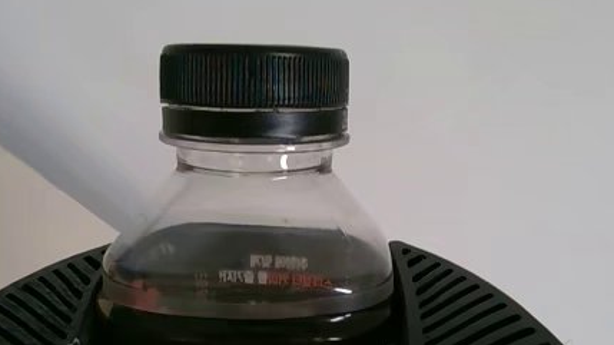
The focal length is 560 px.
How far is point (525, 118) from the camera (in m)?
0.546
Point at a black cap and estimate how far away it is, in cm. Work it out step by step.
Pixel: (261, 93)
Opposite edges: (252, 139), (255, 46)
Span in the image = sqrt((255 - 252)**2 + (139 - 46)**2) = 93 px
True span ~ 1.6 cm
Depth = focal length * true span / span in the image = 560 * 1.6 / 93 = 9.6 cm
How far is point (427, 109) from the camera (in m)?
0.540
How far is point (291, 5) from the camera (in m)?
0.453
